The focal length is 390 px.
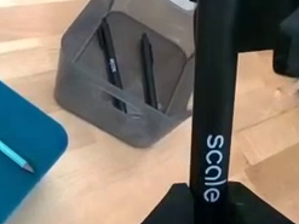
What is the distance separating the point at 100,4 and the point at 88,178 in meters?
0.201

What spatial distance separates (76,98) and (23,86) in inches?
2.47

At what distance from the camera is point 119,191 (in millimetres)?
394

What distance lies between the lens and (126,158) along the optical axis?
0.418m

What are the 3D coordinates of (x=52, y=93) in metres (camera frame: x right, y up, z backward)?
(-0.103, 0.019, -0.421)

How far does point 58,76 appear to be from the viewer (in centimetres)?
38.8

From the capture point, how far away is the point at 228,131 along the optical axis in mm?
95

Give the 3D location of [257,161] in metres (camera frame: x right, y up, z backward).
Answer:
(0.137, -0.063, -0.491)

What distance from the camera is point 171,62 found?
0.517 metres

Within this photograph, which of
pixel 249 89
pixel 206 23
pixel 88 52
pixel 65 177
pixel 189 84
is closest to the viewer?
pixel 206 23

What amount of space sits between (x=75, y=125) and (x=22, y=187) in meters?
0.088

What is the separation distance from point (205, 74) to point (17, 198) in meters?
0.302

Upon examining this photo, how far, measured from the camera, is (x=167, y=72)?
1.656ft

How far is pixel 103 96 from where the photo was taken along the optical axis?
0.376 meters

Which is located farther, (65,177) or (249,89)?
(249,89)

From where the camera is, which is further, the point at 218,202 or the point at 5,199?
the point at 5,199

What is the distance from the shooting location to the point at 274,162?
50.2 cm
